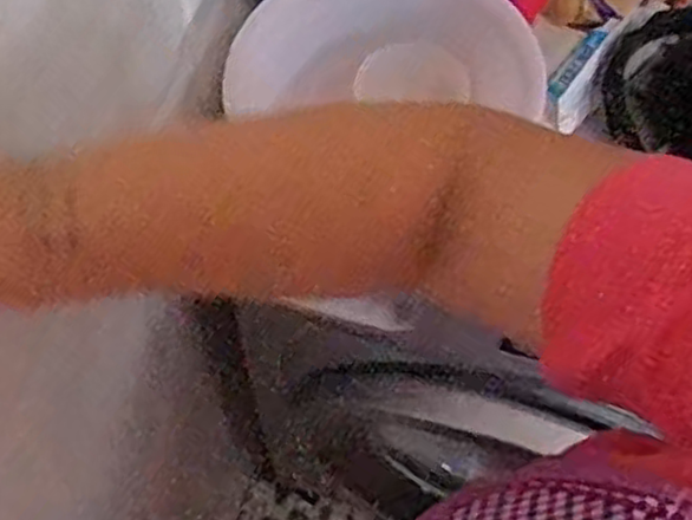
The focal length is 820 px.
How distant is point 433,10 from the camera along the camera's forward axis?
590 mm

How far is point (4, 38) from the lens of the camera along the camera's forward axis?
37.3 centimetres

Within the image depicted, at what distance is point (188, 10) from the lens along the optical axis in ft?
1.892

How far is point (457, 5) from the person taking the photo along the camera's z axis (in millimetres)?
586

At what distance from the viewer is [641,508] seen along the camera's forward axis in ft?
0.843

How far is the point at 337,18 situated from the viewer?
60.3cm

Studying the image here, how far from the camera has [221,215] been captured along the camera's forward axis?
1.555 feet
